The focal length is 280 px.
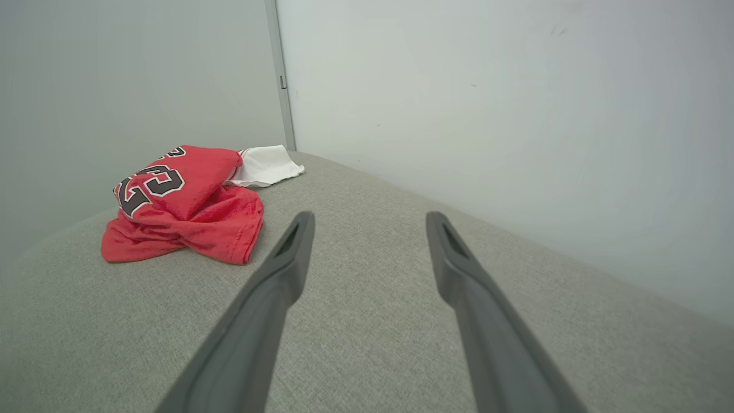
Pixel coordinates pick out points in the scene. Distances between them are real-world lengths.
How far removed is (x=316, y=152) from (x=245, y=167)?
40.7 cm

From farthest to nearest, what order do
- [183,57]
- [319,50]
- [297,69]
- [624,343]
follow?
[297,69]
[319,50]
[183,57]
[624,343]

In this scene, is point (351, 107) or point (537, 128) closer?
point (537, 128)

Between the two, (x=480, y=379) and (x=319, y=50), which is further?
(x=319, y=50)

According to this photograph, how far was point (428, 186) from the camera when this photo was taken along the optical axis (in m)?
0.637

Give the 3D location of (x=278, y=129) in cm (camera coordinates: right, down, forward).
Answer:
(-26.8, -22.9, 86.5)

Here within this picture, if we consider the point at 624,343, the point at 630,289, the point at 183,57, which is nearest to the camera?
the point at 624,343

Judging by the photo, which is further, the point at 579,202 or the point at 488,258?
the point at 579,202

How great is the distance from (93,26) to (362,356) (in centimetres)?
71.4

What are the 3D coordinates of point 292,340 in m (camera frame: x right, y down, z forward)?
(-0.063, 0.118, 0.238)

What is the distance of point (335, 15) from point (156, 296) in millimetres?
643

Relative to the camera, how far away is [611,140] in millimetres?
394

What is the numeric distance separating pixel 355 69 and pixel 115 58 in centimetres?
48.3

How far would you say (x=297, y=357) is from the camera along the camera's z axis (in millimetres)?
226

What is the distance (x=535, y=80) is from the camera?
431mm

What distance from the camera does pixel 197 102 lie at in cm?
66.5

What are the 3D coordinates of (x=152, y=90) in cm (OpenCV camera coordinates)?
(-46.0, -24.3, 58.7)

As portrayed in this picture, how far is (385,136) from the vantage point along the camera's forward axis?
66.7 cm

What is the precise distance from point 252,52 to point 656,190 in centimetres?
86.8

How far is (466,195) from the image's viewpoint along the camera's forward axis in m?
0.581

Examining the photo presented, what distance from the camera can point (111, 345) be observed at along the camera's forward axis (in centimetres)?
23.9

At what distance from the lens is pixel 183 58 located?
0.610 metres

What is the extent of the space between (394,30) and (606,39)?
0.351 m
